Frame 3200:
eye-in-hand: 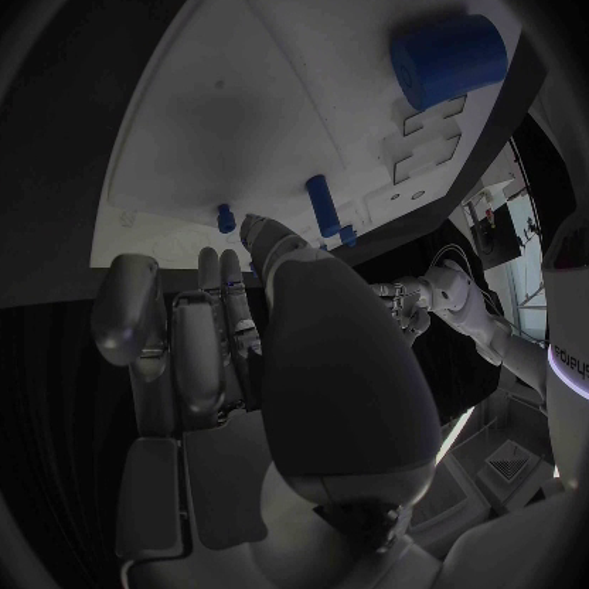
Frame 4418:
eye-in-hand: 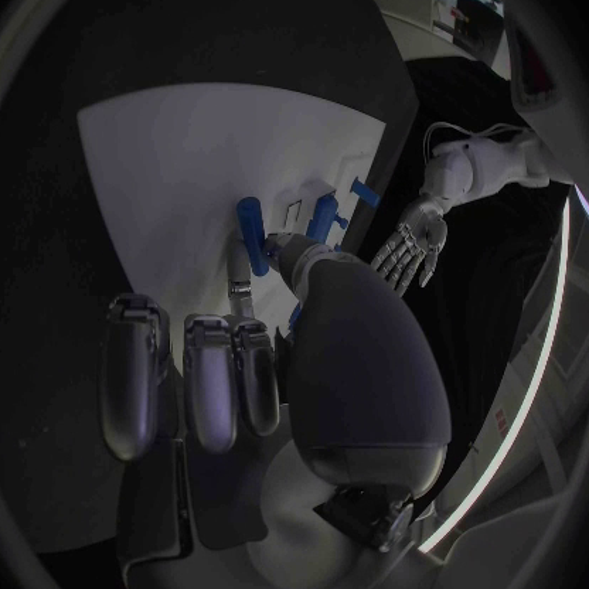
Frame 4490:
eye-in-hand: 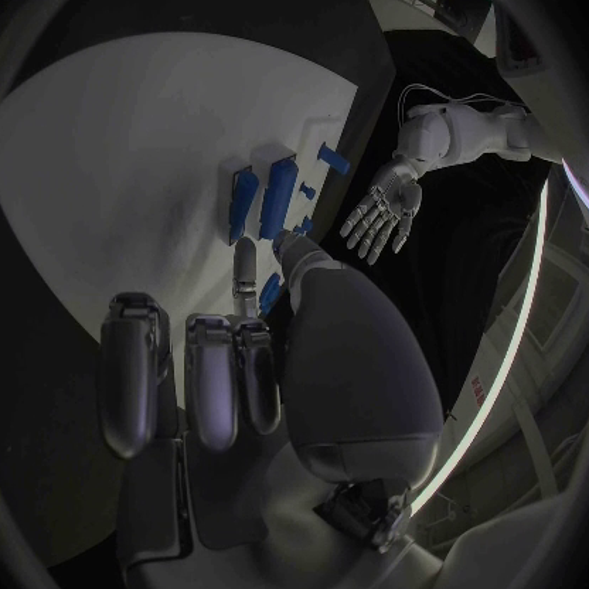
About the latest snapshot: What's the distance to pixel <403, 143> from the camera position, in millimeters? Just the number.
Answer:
295
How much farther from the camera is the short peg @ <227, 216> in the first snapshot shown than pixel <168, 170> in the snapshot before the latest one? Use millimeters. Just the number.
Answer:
54
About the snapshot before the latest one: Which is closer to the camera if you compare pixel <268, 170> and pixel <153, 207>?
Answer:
pixel <153, 207>
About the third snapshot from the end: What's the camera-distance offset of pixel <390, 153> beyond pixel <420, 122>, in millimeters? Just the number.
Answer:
31
